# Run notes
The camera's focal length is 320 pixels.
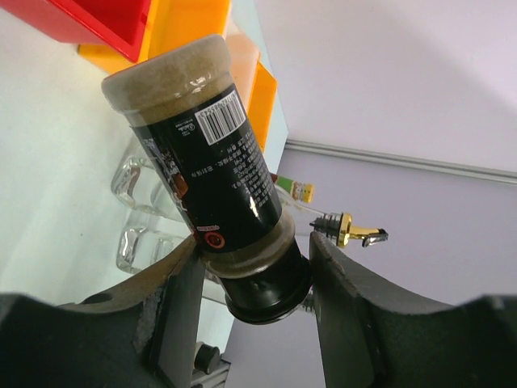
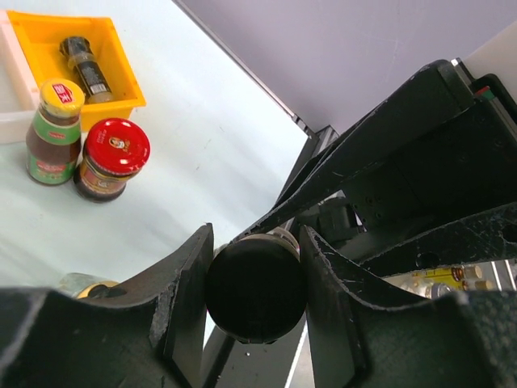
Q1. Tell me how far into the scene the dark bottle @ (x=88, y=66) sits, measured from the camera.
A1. 0.450 meters.

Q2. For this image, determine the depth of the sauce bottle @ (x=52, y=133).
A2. 0.310 meters.

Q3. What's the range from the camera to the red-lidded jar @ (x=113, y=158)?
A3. 0.339 meters.

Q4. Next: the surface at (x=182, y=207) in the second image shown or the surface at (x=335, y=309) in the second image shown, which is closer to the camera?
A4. The surface at (x=335, y=309) in the second image shown.

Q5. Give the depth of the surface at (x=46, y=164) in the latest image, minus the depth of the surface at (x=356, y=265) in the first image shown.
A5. 0.258 meters.

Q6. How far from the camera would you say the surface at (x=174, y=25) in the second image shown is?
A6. 0.620 meters.

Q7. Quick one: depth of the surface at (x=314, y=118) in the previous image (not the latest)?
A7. 0.944 meters.

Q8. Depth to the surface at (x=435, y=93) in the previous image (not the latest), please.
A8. 0.710 meters.

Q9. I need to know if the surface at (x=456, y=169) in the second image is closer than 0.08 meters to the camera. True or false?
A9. False.

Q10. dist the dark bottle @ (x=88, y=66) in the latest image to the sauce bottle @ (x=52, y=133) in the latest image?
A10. 0.192 meters.

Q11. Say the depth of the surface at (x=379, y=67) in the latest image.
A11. 0.660 meters.

